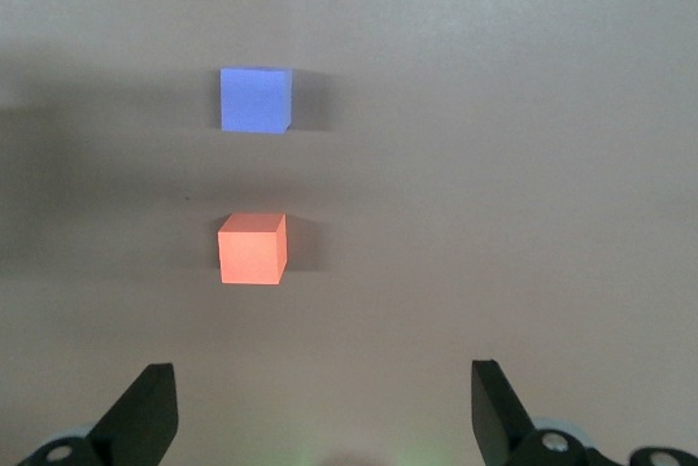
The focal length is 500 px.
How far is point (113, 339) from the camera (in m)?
0.634
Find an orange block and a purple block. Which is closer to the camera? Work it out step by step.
Orange block: at (251, 249), depth ≈ 52.9 cm
Purple block: at (256, 100), depth ≈ 47.7 cm
Depths: 47.7 < 52.9
Closer to the camera: purple block
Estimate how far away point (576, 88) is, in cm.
52.7
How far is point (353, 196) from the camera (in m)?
0.569
